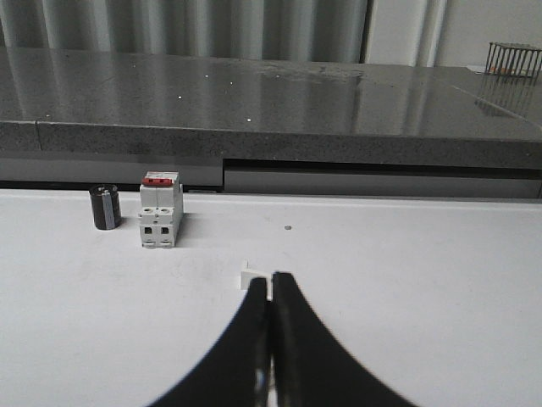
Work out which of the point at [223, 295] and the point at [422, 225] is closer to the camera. Comparing how far the point at [223, 295] and the point at [422, 225] are from the camera, the nearer is the point at [223, 295].
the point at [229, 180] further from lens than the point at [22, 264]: Yes.
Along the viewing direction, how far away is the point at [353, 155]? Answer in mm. The photo places the point at [353, 155] at a depth of 575 mm.
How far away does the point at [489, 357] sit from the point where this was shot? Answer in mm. Seen from the camera, the point at [489, 357] lies at a depth of 344 mm.
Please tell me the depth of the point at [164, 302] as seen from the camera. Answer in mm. In camera coordinates, the point at [164, 302] has a depth of 383 mm.
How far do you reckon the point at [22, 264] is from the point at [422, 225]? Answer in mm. Measured in 3D, the distance from the point at [22, 264] to the point at [422, 225] is 456 mm.
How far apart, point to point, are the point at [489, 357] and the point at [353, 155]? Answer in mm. The point at [489, 357] and the point at [353, 155] are 303 mm apart.
